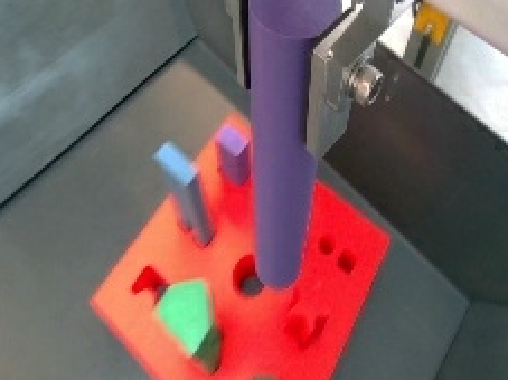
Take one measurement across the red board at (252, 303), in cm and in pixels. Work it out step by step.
True span ≈ 23.0 cm
Edges: (146, 224), (334, 365)
Span in pixels = √((334 - 146)² + (365 - 224)²) = 235 px
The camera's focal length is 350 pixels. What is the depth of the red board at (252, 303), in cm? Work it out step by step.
Depth = focal length · true span / span in pixels = 350 · 23.0 / 235 = 34.3 cm
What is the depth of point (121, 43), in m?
0.524
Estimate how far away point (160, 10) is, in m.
0.552
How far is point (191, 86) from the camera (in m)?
0.545
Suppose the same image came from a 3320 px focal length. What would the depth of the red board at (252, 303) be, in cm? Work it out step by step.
Depth = focal length · true span / span in pixels = 3320 · 23.0 / 235 = 324.9 cm
